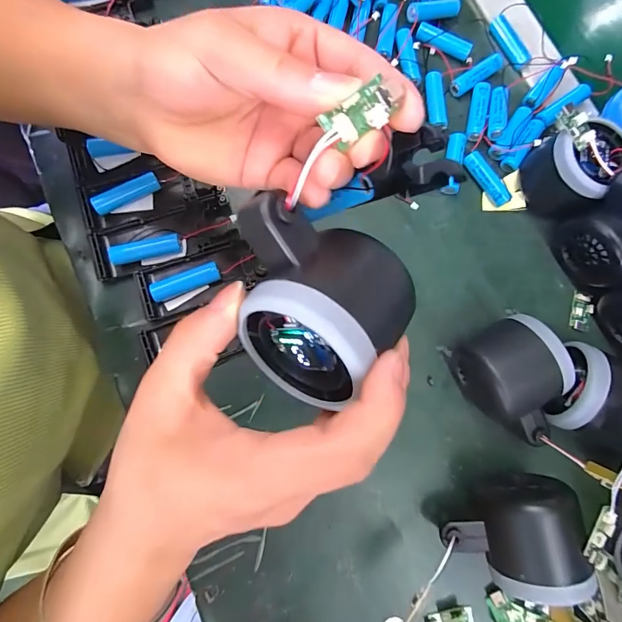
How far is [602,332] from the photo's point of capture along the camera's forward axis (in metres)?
0.297

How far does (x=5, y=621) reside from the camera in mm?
216

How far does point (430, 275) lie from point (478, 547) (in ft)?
0.585

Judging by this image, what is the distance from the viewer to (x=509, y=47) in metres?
0.316

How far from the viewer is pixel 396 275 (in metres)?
0.156

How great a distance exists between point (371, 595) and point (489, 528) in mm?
91

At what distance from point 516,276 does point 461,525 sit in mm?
183

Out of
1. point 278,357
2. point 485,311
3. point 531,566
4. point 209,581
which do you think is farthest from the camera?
point 485,311

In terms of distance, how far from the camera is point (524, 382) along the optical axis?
253 millimetres

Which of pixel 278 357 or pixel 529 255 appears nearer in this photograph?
pixel 278 357

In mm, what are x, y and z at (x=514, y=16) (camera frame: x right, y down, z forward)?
(182, -264, 320)

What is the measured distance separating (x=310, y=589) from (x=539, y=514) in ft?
0.501

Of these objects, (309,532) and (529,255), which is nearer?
(309,532)

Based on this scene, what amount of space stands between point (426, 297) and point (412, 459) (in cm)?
11.7

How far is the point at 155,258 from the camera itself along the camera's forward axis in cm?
28.8

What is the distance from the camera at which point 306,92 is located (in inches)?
5.00

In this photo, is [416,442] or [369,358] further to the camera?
[416,442]

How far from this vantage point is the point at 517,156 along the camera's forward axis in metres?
0.299

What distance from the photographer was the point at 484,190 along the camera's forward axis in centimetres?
30.6

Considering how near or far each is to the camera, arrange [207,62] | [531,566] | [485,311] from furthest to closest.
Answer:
[485,311] → [531,566] → [207,62]

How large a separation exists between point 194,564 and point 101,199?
260 millimetres

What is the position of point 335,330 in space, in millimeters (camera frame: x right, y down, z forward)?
(8, 6, 127)

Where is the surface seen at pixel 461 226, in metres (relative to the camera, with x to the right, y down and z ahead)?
(0.120, -0.069, 0.303)
